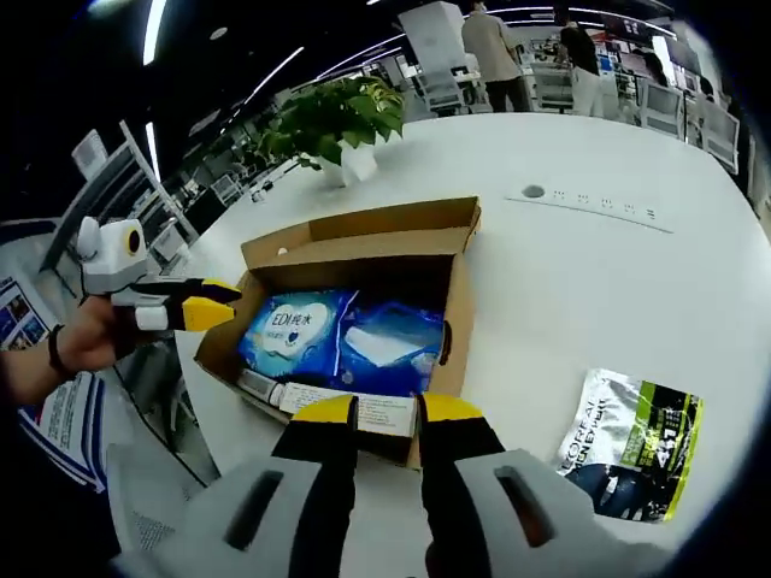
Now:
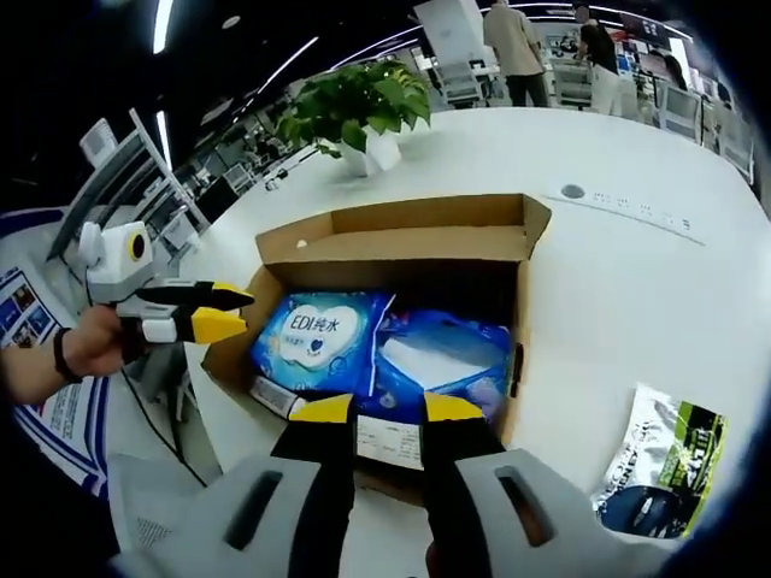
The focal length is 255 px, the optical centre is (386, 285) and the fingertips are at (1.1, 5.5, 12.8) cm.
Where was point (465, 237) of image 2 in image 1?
[421, 239]
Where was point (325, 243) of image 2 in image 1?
[303, 250]
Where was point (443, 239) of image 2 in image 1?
[402, 240]
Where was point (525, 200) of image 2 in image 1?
[476, 202]
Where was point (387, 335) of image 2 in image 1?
[350, 324]
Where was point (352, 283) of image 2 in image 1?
[324, 283]
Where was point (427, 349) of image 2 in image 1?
[382, 335]
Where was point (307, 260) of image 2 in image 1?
[287, 264]
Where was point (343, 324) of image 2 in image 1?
[316, 318]
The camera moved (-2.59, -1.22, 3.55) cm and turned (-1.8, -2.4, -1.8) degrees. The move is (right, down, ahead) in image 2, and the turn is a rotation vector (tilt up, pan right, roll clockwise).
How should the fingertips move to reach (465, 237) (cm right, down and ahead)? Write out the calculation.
Same point in image 1: (421, 239)
Lens distortion: too large to triangulate
Depth ≈ 24.0 cm
Right of the camera ≈ 7.8 cm
Down from the camera ≈ -4.7 cm
Offset = (right, down, depth) − fingertips = (7.8, -4.7, 24.0) − (1.1, 5.5, 12.8) = (6.7, -10.2, 11.2) cm
Would the fingertips close on that exact spot? no
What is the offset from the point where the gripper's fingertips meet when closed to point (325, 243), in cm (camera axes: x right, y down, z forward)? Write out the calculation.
Same point in image 1: (303, 250)
Lens distortion: small
Without the rotation = (303, 250) rotated by (1.8, 2.4, 1.8) degrees = (316, 240)
Shift in x = 316 − 325 = -9 px, too small to triangulate
Depth ≈ 33.3 cm
Right of the camera ≈ -8.2 cm
Down from the camera ≈ -5.7 cm
Offset = (right, down, depth) − fingertips = (-8.2, -5.7, 33.3) − (1.1, 5.5, 12.8) = (-9.3, -11.2, 20.5) cm
Would the fingertips close on that exact spot? no
